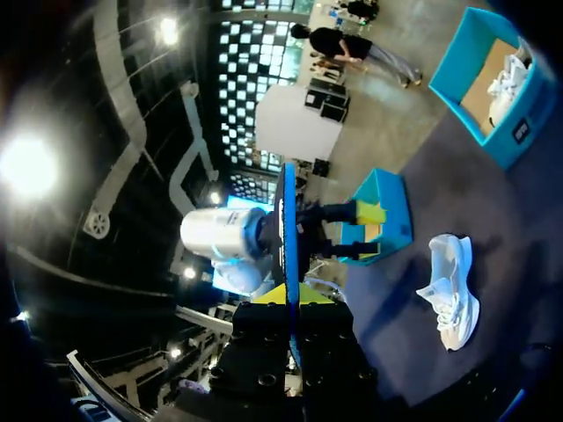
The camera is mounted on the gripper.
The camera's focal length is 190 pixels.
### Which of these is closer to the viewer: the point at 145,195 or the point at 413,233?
point at 413,233

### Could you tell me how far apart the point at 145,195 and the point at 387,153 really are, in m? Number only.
6.02

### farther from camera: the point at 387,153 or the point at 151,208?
point at 151,208

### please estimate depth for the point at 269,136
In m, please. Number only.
5.86

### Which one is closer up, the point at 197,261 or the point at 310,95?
point at 310,95

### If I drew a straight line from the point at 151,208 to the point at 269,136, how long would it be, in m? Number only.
4.54

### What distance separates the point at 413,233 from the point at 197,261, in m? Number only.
6.80

